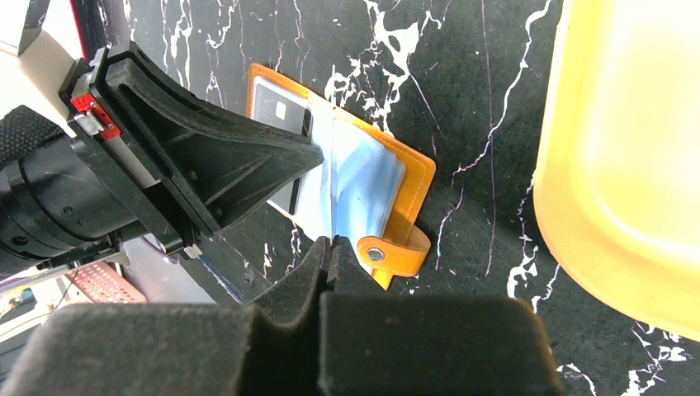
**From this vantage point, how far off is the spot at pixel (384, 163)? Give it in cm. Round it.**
It's about 20 cm away.

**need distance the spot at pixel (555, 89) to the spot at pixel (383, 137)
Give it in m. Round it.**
0.11 m

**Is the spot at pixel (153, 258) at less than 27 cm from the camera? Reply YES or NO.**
NO

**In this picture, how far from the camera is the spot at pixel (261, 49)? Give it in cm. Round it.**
It's roughly 25 cm from the lens.

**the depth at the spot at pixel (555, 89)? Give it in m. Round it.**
It's about 0.10 m away.

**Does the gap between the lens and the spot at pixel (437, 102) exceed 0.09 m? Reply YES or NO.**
YES

